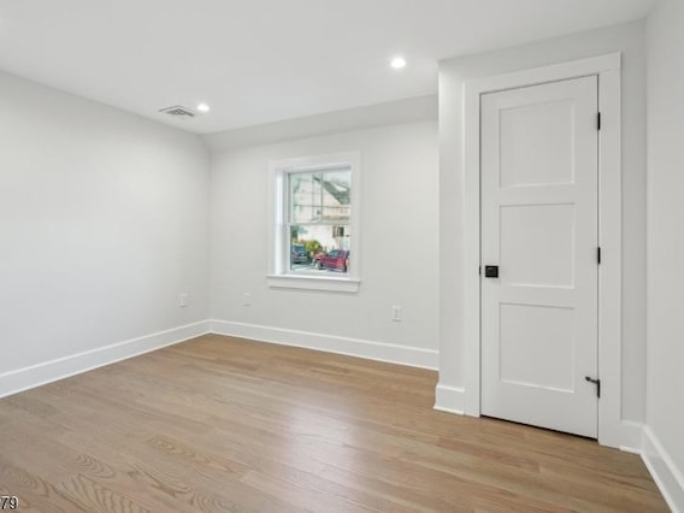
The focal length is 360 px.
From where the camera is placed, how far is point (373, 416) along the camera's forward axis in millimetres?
2487

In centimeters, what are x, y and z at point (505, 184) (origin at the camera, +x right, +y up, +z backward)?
(107, 47, -240)

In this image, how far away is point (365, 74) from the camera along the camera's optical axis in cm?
280

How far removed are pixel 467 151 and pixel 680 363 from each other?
5.24 ft

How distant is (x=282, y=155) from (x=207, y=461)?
316cm

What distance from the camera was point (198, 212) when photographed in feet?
14.7

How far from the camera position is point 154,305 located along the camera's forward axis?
13.0 feet

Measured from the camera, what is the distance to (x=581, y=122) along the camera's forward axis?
7.25ft

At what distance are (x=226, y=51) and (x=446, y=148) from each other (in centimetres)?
164

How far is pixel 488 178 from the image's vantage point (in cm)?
243

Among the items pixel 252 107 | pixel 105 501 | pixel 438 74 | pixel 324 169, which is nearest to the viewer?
pixel 105 501

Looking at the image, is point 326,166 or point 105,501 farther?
point 326,166

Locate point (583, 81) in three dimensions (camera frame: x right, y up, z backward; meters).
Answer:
(1.45, 1.06, -2.20)

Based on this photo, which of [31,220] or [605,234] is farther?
[31,220]

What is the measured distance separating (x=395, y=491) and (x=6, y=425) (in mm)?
2477

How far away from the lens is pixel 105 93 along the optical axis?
3.16 metres

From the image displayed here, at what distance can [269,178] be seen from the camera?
4249mm

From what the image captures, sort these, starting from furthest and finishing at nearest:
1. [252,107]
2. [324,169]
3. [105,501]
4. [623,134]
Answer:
[324,169] > [252,107] > [623,134] > [105,501]

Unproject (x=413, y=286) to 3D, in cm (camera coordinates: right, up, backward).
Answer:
(69, -28, -351)

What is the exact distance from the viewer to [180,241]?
4.25 metres

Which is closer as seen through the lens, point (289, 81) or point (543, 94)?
point (543, 94)

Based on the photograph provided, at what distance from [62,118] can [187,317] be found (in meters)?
2.37

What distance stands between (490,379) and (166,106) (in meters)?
3.66
